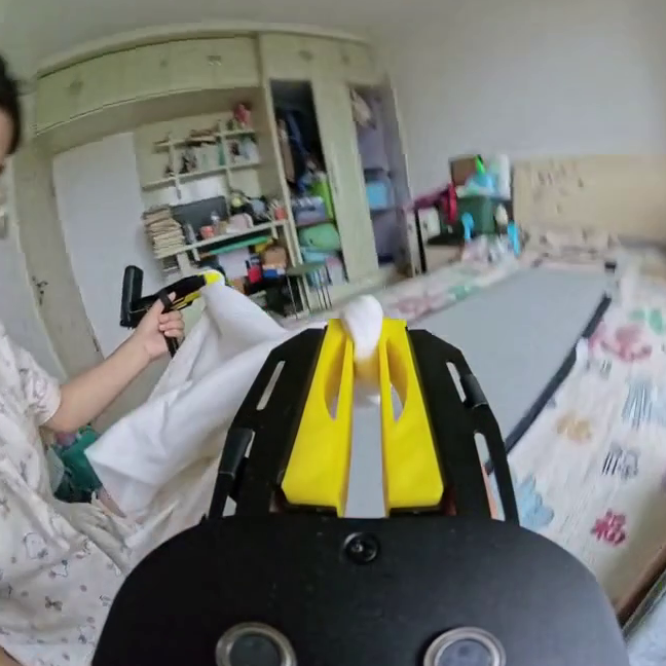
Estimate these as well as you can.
### Range to point (x=534, y=518) (feet)? No need to be exact.
Approximately 1 foot.

### Point (x=355, y=115) to point (x=298, y=110), how far (feet)? No need to be exact.
Approximately 2 feet.

### Range to point (x=254, y=210) (feet)? No need to be exact.
Approximately 9 feet.

### What distance separates point (x=521, y=111) from point (x=360, y=541) (feet)? No need to be exact.
Approximately 9 feet.

### How far does point (x=355, y=115) lie from the point of view of this shot (feet)? No need to be exact.
Approximately 9 feet.

